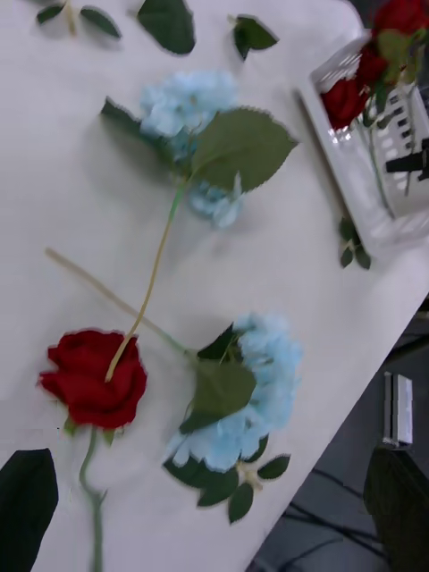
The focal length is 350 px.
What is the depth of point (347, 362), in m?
0.582
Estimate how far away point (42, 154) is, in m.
0.325
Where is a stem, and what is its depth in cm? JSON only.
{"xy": [179, 193], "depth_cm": 40.5}
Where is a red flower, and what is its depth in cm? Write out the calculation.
Position in the image: (82, 364)
Edges: (86, 423), (101, 331)
Apparent size = √((101 − 86)² + (423 − 331)²) = 93 px
Real size ≈ 7.1 cm
Distance = focal length × real size / apparent size = 350 × 7.1 / 93 = 26.7 cm
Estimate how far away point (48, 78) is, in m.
0.341
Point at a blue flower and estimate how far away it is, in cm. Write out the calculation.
Position in the image: (196, 100)
Edges: (143, 110), (236, 93)
Apparent size = √((236 − 143)² + (110 − 93)²) = 95 px
Real size ≈ 10.0 cm
Distance = focal length × real size / apparent size = 350 × 10.0 / 95 = 36.8 cm
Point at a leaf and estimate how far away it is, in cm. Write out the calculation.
Position in the image: (254, 146)
Edges: (208, 125), (269, 178)
Apparent size = √((269 − 208)² + (178 − 125)²) = 81 px
Real size ≈ 8.2 cm
Distance = focal length × real size / apparent size = 350 × 8.2 / 81 = 35.4 cm
